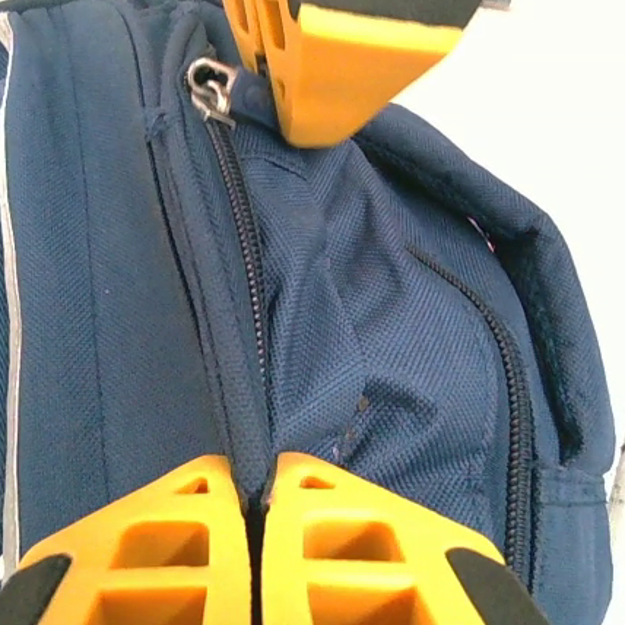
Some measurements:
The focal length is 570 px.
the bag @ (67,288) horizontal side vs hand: left
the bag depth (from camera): 15.2 cm
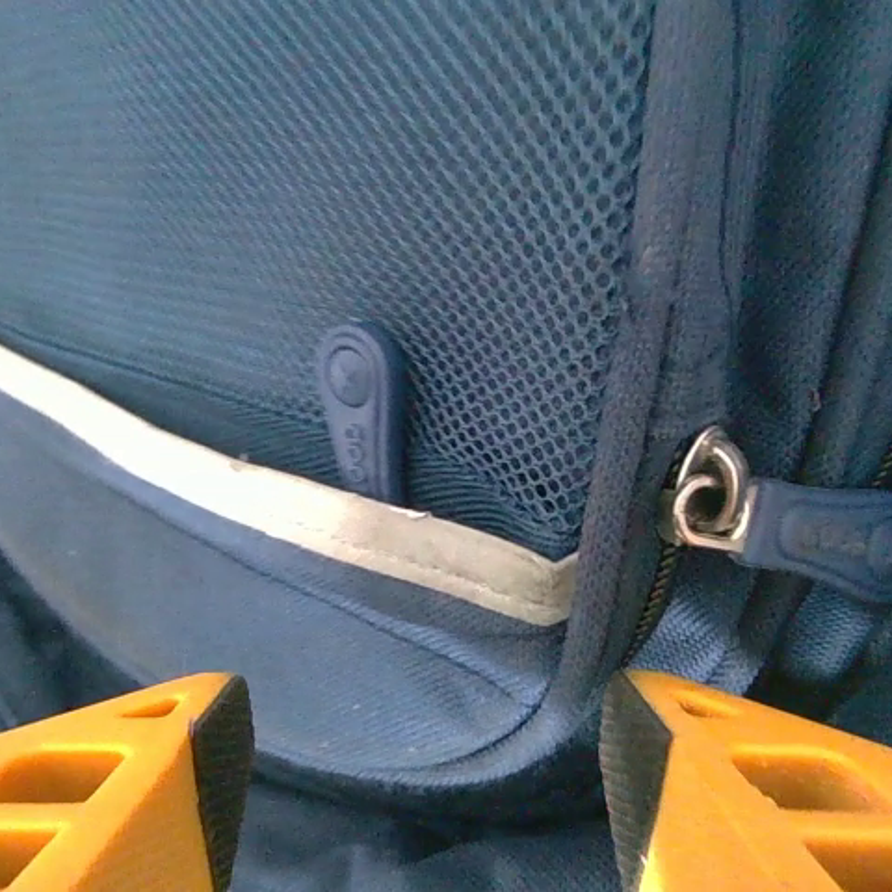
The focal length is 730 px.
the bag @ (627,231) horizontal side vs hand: right
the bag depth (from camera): 7.6 cm
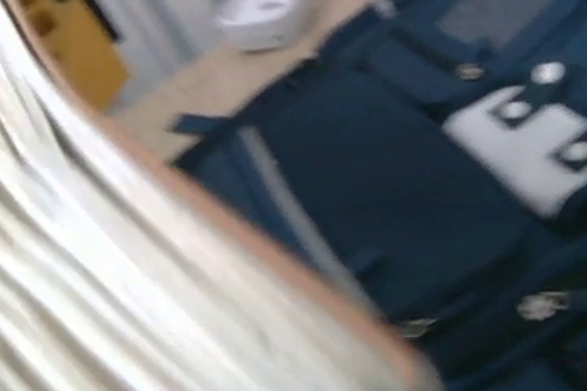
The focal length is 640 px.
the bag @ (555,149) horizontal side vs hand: right
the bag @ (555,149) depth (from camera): 37.4 cm
